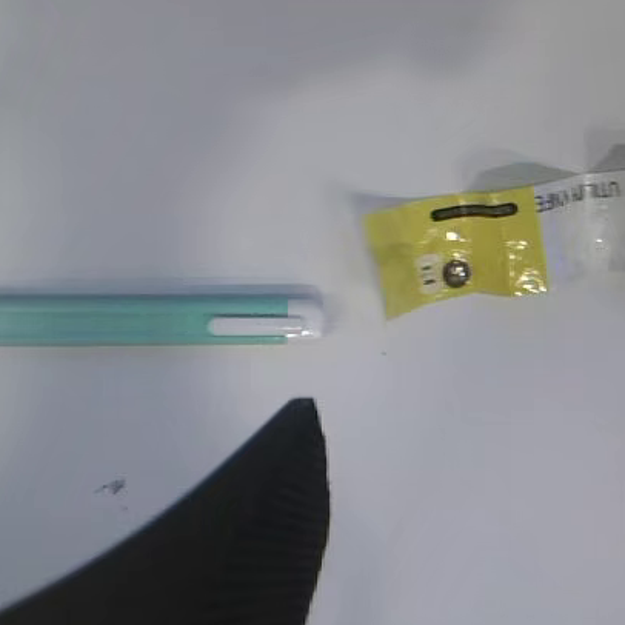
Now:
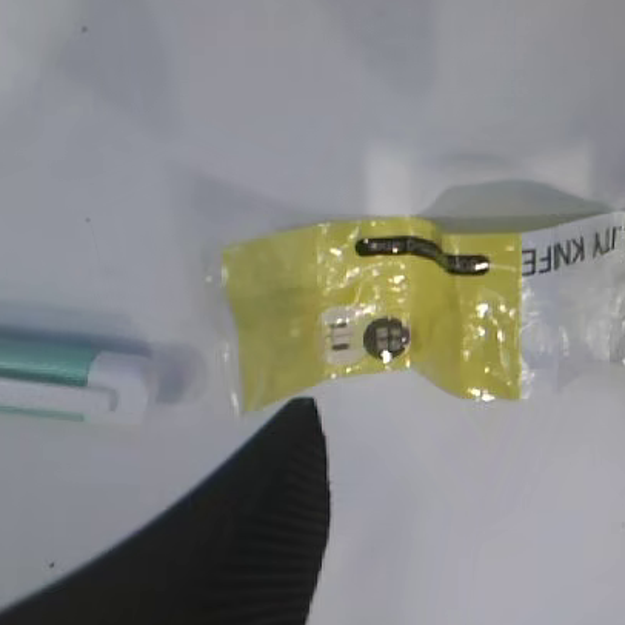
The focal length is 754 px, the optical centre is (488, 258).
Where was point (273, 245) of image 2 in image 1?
[386, 217]
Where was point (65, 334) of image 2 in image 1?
[262, 295]
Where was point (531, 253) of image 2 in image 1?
[540, 198]
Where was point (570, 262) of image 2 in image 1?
[562, 204]
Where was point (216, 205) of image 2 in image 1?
[347, 200]
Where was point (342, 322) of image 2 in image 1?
[428, 265]
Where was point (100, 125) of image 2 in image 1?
[279, 159]
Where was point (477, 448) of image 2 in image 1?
[521, 342]
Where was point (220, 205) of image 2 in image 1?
[350, 200]
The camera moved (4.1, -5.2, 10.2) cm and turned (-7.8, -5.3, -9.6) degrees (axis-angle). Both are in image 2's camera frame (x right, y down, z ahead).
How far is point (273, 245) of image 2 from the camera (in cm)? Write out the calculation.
Match in image 1: (386, 217)
Lens distortion: small
Corrected for the turn = (386, 217) rotated by (7.8, 5.3, 9.6) degrees = (472, 103)
Shift in x = 472 - 273 = 199 px
Pixels from centre = 472 - 488 = -16 px
Depth = (focal length × move right - pixels from centre × move ahead) / shift = (754 × 4.1 - (-16) × 10.2) / 199 = (3091.4 - (-163.2)) / 199 = 3254.6 / 199 = 16.4 cm
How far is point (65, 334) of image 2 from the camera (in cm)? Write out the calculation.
Match in image 1: (262, 295)
Lens distortion: small
Corrected for the turn = (262, 295) rotated by (7.8, 5.3, 9.6) degrees = (340, 161)
Shift in x = 340 - 65 = 275 px
Pixels from centre = 340 - 488 = -148 px
Depth = (focal length × move right - pixels from centre × move ahead) / shift = (754 × 4.1 - (-148) × 10.2) / 275 = (3091.4 - (-1509.6)) / 275 = 4601 / 275 = 16.7 cm
